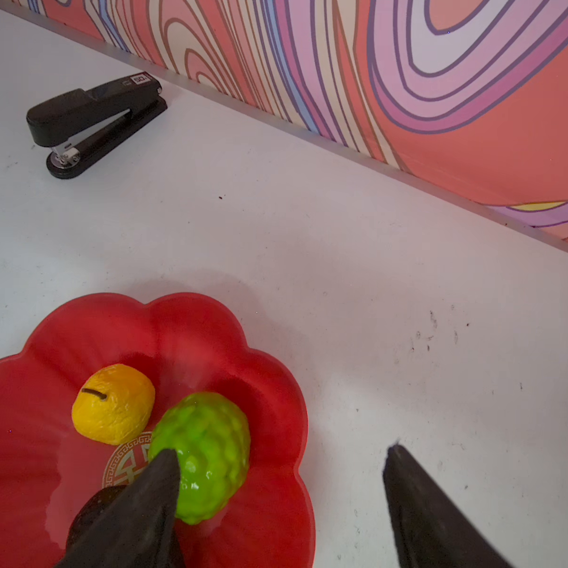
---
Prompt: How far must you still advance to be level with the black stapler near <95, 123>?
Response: 31.1 cm.

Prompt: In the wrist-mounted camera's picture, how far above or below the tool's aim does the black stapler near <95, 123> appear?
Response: Up by 7.8 cm.

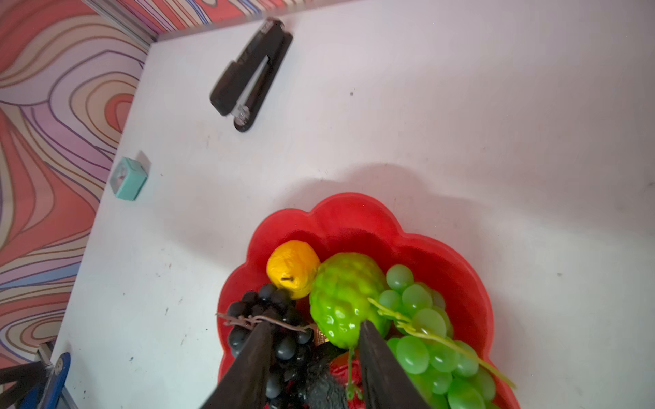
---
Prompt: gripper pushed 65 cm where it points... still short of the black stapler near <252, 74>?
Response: No.

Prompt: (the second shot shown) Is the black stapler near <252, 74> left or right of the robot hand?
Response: Left.

